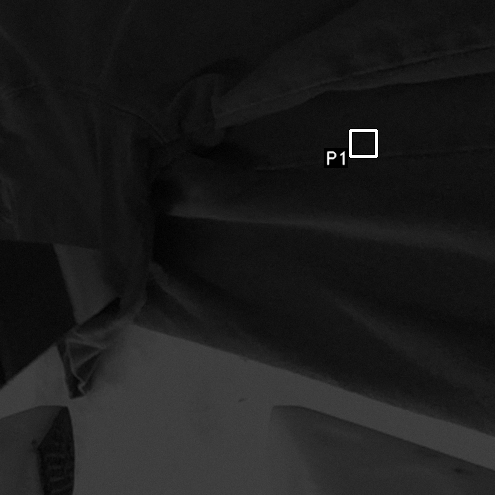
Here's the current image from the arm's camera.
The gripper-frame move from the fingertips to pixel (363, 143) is 7.1cm to the right, 0.1cm up and 13.4cm forward.
